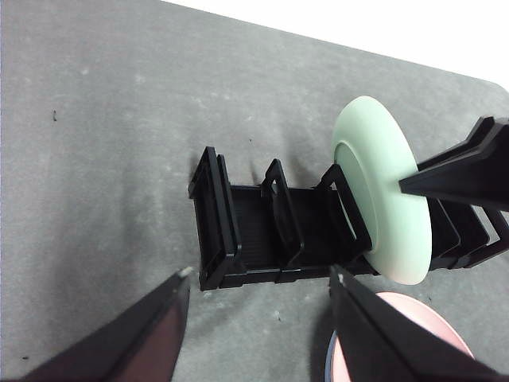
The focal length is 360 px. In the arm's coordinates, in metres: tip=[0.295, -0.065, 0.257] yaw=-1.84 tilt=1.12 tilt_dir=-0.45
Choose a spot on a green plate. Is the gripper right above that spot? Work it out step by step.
Green plate: pixel (382, 184)
Going straight down, the gripper lands: below the image
Error right in the image: about 0.132 m
Error up in the image: about 0.145 m
Image right, in the arm's axes = (cos(yaw), sin(yaw)) = (cos(-1.84), sin(-1.84)) = (-0.266, -0.964)
Image up, in the arm's axes = (-sin(yaw), cos(yaw)) = (0.964, -0.266)
Move = error right * image right + error up * image up = 0.132 * (-0.266, -0.964) + 0.145 * (0.964, -0.266) = (0.105, -0.166) m
Target = tip + move = (0.295, -0.065) + (0.105, -0.166) = (0.400, -0.231) m
Distance to move = sqrt(0.105^2 + (-0.166)^2) = 0.196 m
Lined up (within 0.02 m)? 0.196 >= 0.02, so no
